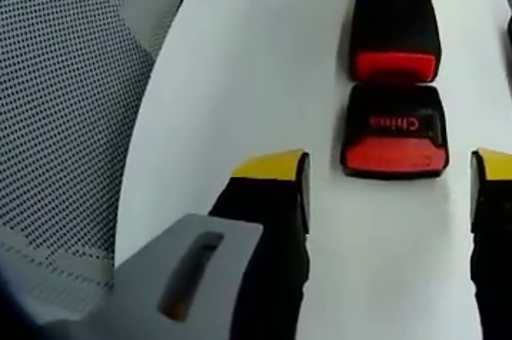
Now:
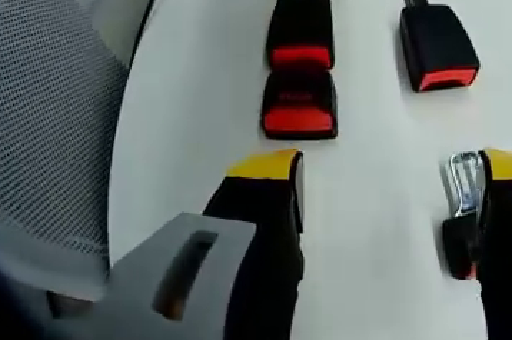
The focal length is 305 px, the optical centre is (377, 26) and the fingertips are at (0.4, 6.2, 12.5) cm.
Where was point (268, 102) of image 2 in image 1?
[353, 127]
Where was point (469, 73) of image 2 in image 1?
out of view
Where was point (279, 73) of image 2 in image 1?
[366, 86]
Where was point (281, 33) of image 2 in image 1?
[365, 34]
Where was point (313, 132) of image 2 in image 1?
[420, 171]
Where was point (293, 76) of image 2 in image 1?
[387, 92]
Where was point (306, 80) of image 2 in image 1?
[407, 100]
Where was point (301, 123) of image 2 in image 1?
[402, 159]
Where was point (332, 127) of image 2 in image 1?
[444, 165]
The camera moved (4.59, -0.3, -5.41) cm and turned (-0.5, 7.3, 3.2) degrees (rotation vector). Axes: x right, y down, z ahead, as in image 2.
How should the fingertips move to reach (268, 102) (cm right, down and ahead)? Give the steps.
In image 1: (353, 127)
Lens distortion: too large to triangulate
Depth by eye ~ 18.2 cm
Right of the camera ~ -7.0 cm
Down from the camera ~ 4.9 cm
From the fingertips = (right, down, depth) - fingertips = (-7.0, 4.9, 18.2) - (0.4, 6.2, 12.5) = (-7.4, -1.3, 5.7) cm
Between the fingers? no
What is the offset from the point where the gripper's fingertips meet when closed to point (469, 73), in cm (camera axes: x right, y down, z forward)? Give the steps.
In image 1: out of view, so can't triangulate
Depth by eye ~ 21.8 cm
Right of the camera ~ 6.9 cm
Down from the camera ~ 3.5 cm
From the fingertips = (right, down, depth) - fingertips = (6.9, 3.5, 21.8) - (0.4, 6.2, 12.5) = (6.5, -2.7, 9.3) cm
Between the fingers? no
